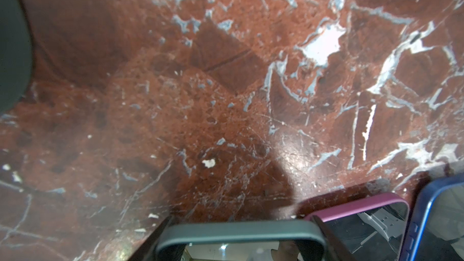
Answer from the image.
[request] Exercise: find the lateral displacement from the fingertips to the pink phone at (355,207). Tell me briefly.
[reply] Maybe 67 mm to the right.
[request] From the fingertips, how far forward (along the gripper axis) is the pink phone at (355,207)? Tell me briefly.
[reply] 10 mm in the pointing direction.
